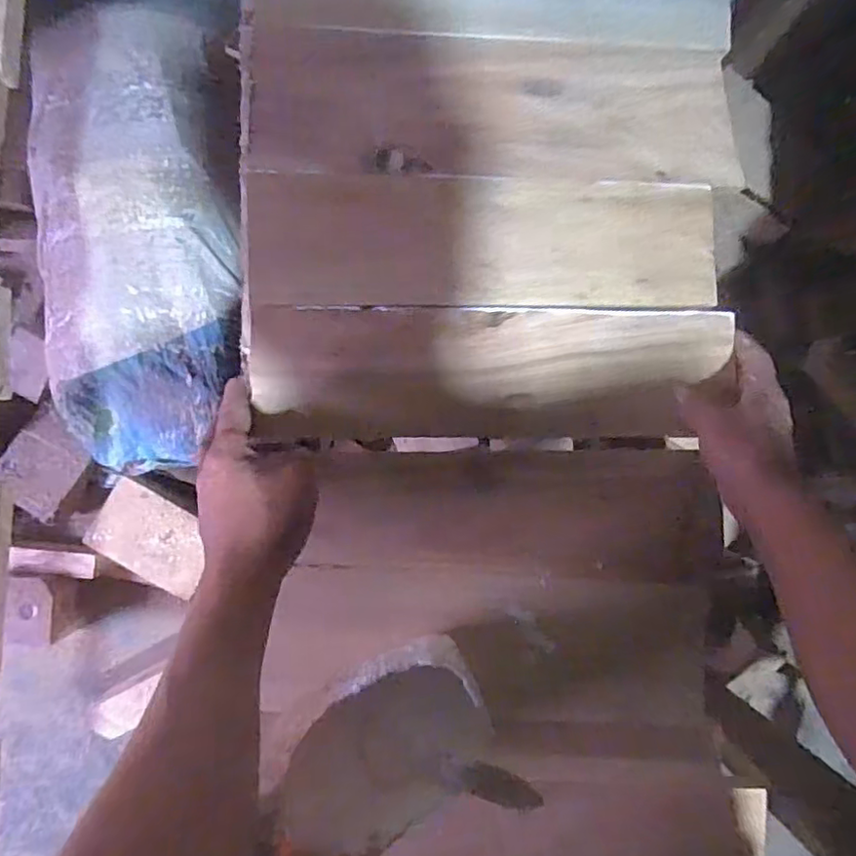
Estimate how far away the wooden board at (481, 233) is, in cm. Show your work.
Endpoints: (245, 239), (714, 242)
Real size ≈ 38.6 cm
Size in the image = √((714 - 245)² + (242 - 239)²) = 469 px
Focal length ≈ 610 px
Depth = focal length · real size / size in the image = 610 · 38.6 / 469 = 50.2 cm
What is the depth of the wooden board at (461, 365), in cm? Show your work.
Endpoints: (245, 368), (721, 368)
Real size ≈ 39.5 cm
Size in the image = 721 - 245 = 476 px
Depth = focal length · real size / size in the image = 610 · 39.5 / 476 = 50.6 cm
